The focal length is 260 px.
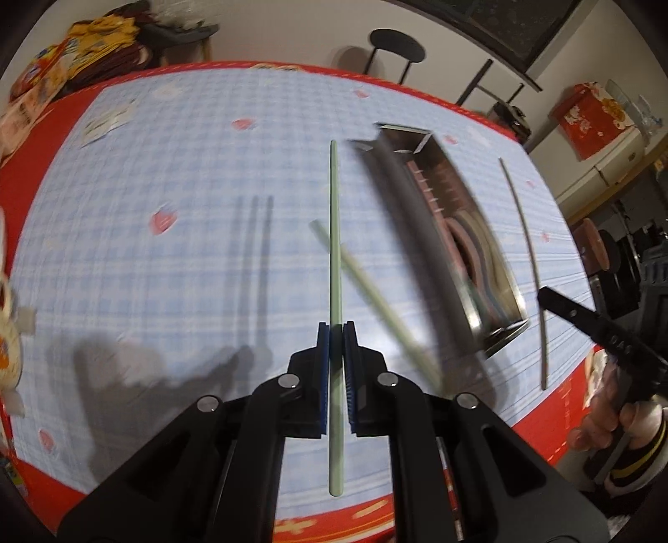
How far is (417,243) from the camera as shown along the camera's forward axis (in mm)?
266

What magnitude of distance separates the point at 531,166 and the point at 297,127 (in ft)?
2.109

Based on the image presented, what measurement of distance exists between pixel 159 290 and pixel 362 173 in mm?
245

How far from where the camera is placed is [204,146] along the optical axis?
9.48 inches

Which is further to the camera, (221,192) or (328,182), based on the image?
(328,182)

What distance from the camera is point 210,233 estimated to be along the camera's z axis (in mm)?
206

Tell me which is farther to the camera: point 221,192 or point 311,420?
point 221,192

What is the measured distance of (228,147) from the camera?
0.816ft

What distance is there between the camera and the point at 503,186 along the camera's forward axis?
1.290ft

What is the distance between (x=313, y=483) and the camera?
14.8 cm

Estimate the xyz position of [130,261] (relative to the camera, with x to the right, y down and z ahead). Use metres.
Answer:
(-0.179, -0.006, 0.174)

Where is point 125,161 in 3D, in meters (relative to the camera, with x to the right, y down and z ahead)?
(-0.241, -0.123, 0.205)

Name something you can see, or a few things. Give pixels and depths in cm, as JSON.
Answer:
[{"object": "pale green chopstick", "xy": [334, 233], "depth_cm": 14.9}, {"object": "cream chopstick", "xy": [532, 258], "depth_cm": 33.6}]

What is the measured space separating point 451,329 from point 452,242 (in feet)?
0.332

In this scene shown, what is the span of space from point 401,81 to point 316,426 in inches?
47.25

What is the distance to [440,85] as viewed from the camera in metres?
1.083

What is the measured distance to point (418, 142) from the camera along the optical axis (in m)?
0.319
